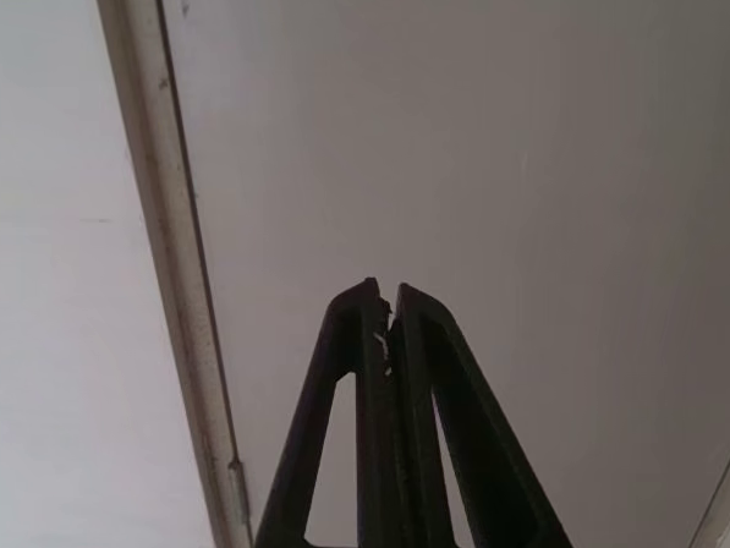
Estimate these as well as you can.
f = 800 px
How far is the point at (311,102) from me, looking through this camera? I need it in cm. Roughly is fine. about 60 cm
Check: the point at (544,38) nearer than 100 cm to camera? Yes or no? yes
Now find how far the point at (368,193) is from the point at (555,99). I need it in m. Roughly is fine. about 0.15 m
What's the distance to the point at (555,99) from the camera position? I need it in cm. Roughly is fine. about 58 cm
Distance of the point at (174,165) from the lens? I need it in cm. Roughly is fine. about 63 cm
